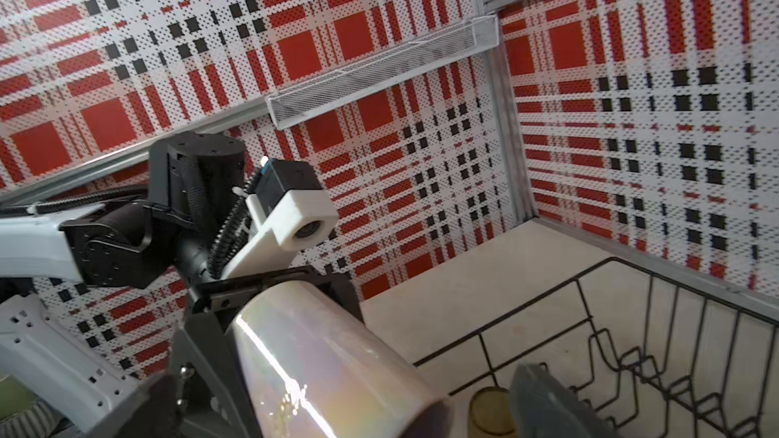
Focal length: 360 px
(1) How far is the mug at pixel (325, 407) from my fingertips?
(a) 7.0 centimeters (b) 3.3 centimeters
Solution: a
